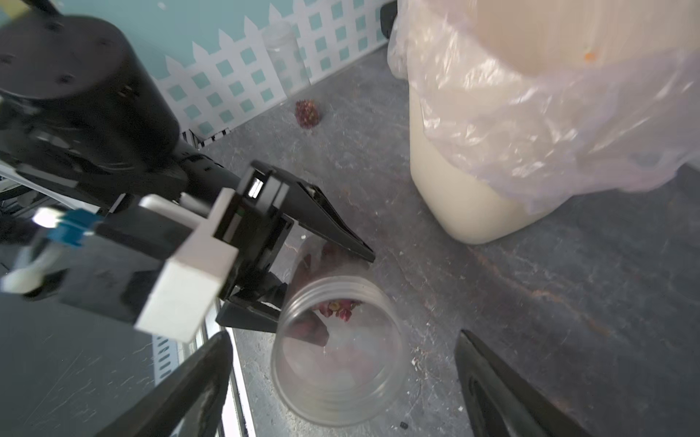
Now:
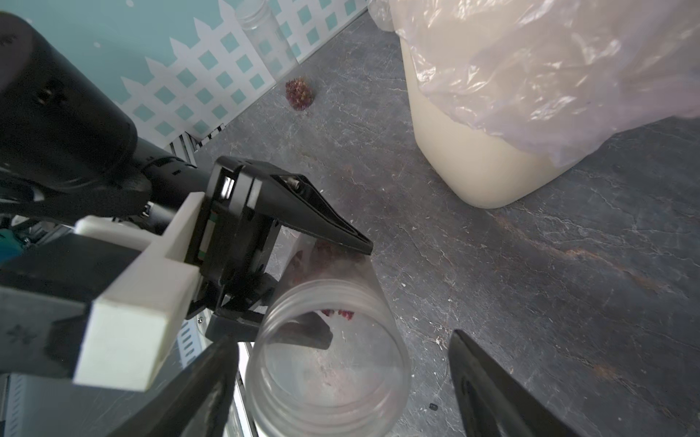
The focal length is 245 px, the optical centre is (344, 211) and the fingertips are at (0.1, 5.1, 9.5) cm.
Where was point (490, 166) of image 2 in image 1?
[476, 207]
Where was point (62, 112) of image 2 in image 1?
[133, 106]
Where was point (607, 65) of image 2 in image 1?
[568, 145]
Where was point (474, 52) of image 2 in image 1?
[473, 115]
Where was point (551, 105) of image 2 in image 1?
[527, 166]
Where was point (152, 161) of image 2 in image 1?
[187, 156]
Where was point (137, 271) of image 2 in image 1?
[195, 243]
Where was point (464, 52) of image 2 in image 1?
[465, 113]
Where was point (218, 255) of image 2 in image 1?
[242, 245]
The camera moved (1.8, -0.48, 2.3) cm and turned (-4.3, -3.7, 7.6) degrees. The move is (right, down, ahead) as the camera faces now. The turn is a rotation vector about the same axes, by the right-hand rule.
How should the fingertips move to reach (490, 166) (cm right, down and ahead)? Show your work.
In image 1: (476, 207)
Lens distortion: small
Corrected for the turn = (476, 207) rotated by (4.3, 3.7, -7.6) degrees = (495, 169)
Parallax in x = 495 − 490 = 5 px, too small to triangulate
Depth by eye ≈ 23.7 cm
Right of the camera ≈ 14.2 cm
Down from the camera ≈ -4.1 cm
Offset = (right, down, depth) − fingertips = (14.2, -4.1, 23.7) − (0.1, 5.1, 9.5) = (14.1, -9.2, 14.2) cm
Is that point where the fingertips would close? no
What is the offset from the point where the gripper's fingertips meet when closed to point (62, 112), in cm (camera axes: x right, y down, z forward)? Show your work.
In image 1: (133, 106)
Lens distortion: small
Corrected for the turn = (133, 106) rotated by (4.3, 3.7, -7.6) degrees = (141, 118)
Parallax in x = 141 − 62 = 79 px
Pixels from centre = 141 − 344 = -203 px
Depth = (focal length × move right − pixels from centre × move ahead) ÷ parallax = (245 × 1.8 − (-203) × 2.3) ÷ 79 = (441 − (-466.9)) ÷ 79 = 907.9 ÷ 79 = 11.5 cm
Right of the camera ≈ -13.3 cm
Down from the camera ≈ -4.4 cm
Offset = (right, down, depth) − fingertips = (-13.3, -4.4, 11.5) − (0.1, 5.1, 9.5) = (-13.4, -9.5, 2.0) cm
Is that point where the fingertips would close? no
